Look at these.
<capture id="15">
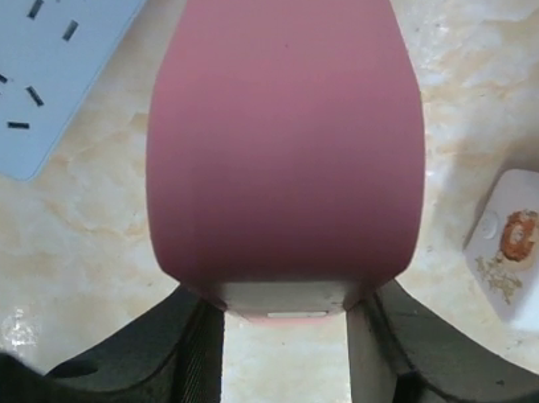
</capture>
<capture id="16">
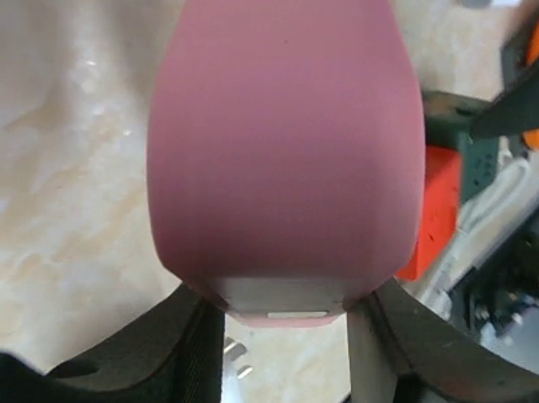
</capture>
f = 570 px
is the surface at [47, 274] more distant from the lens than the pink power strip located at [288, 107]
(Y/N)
Y
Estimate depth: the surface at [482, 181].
approximately 36.8 cm
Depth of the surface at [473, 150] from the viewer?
approximately 34.5 cm
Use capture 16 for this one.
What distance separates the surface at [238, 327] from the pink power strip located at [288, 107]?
approximately 25.8 cm
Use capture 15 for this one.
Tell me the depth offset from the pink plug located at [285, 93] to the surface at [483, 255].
approximately 18.0 cm
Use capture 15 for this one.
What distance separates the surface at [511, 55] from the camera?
approximately 23.8 cm
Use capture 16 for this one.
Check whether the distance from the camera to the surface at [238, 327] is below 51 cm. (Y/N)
Y
